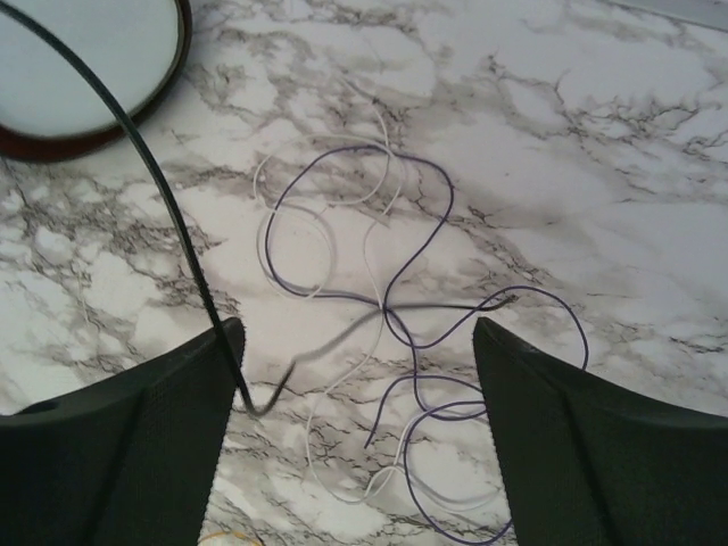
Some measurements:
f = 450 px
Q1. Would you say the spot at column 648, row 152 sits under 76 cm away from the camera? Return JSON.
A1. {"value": true}

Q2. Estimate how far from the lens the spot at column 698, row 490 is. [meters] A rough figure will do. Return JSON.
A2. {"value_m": 0.05}

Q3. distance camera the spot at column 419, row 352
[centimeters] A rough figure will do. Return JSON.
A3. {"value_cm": 29}

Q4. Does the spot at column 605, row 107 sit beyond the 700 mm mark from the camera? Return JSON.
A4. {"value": false}

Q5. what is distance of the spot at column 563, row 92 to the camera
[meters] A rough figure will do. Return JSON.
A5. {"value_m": 0.32}

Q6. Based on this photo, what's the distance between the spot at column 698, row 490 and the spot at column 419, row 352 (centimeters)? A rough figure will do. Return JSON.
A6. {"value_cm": 24}

